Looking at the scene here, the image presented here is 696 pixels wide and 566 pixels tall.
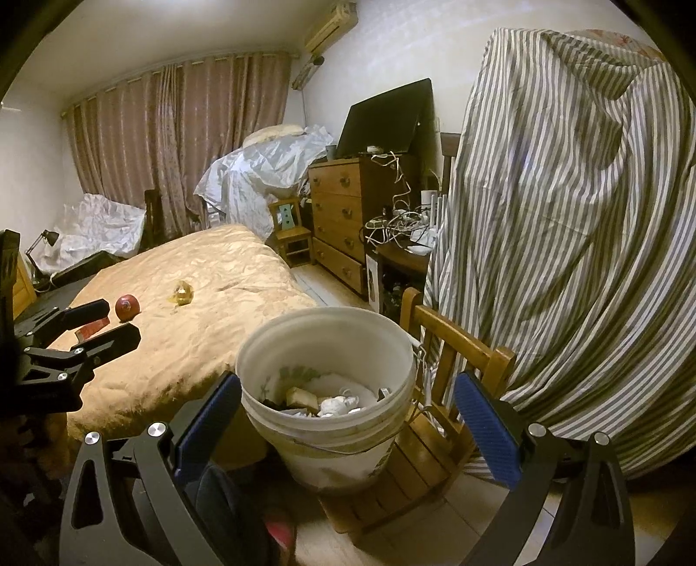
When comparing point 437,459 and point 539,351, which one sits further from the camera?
point 539,351

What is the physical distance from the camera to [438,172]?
4.139 ft

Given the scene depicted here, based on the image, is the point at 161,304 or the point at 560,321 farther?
the point at 161,304

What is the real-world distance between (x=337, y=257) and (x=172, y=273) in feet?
3.586

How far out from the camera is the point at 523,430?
6.5 cm

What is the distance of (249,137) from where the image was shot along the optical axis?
7.398 feet

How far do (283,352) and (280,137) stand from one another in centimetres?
241.6

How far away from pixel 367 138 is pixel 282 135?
1.162 m

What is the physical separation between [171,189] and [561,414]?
10.345ft

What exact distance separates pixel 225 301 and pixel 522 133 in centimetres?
83.8

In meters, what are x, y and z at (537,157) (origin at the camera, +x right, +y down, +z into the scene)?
(0.447, -0.325, 0.448)

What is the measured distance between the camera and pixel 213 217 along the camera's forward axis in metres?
2.184

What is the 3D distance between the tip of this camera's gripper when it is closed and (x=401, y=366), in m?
0.234

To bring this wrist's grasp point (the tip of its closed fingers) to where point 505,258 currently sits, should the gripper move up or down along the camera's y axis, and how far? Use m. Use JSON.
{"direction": "up", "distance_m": 0.127}

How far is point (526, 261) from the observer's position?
0.538 meters

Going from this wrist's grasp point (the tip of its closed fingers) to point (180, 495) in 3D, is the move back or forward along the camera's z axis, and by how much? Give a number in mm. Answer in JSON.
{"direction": "back", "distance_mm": 88}

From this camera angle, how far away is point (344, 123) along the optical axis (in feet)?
6.339

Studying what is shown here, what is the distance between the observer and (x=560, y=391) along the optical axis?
0.443 meters

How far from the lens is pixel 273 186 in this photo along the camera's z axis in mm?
2019

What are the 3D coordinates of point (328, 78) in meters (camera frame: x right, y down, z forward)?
(-0.189, -2.065, 1.912)

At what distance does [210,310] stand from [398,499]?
0.527m

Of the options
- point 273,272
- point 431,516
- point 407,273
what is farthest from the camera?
point 407,273

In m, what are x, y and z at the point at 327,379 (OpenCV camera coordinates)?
(-0.041, 0.162, 0.495)

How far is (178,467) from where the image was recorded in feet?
0.178

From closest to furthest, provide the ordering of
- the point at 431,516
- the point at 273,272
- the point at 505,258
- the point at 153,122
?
the point at 431,516
the point at 505,258
the point at 273,272
the point at 153,122

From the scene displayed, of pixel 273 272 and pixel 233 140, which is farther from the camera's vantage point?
pixel 233 140

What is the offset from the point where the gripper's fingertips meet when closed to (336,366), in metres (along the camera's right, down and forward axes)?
(-0.022, 0.095, 0.352)
